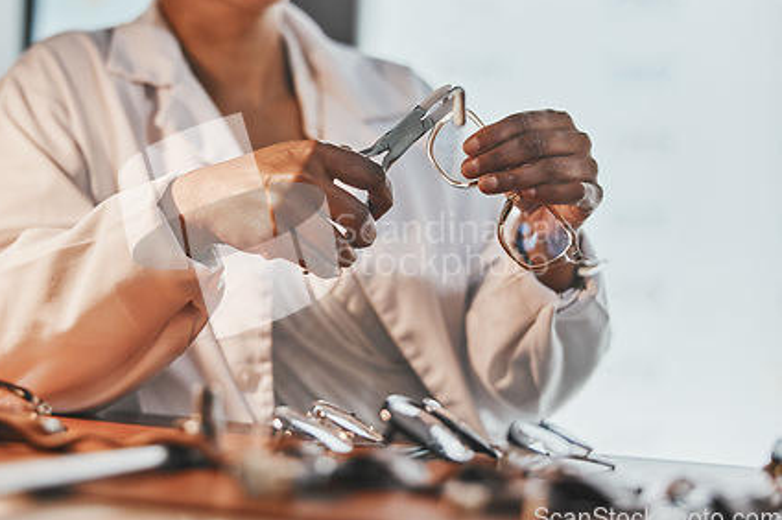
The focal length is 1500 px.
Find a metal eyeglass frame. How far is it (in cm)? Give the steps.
Position in the image: (456, 115)
Opposite edges: (408, 113), (589, 271)
Size in the image = √((589 − 408)² + (271 − 113)²) = 240 px
Physical size ≈ 15.8 cm
Depth = focal length × physical size / size in the image = 1500 × 15.8 / 240 = 98.8 cm
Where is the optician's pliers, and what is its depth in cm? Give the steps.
Position in the image: (419, 124)
Opposite edges: (364, 155), (463, 91)
Size in the image = √((463 − 364)² + (155 − 91)²) = 118 px
Physical size ≈ 7.8 cm
Depth = focal length × physical size / size in the image = 1500 × 7.8 / 118 = 99.2 cm
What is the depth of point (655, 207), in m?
1.476
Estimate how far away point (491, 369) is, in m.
1.182
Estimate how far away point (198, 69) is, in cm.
124.8
